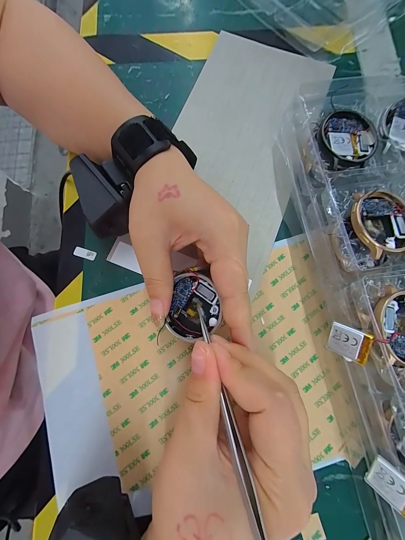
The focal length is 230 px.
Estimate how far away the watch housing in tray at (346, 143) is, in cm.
17.6
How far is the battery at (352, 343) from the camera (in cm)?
14.2
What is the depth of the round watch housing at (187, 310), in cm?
15.4
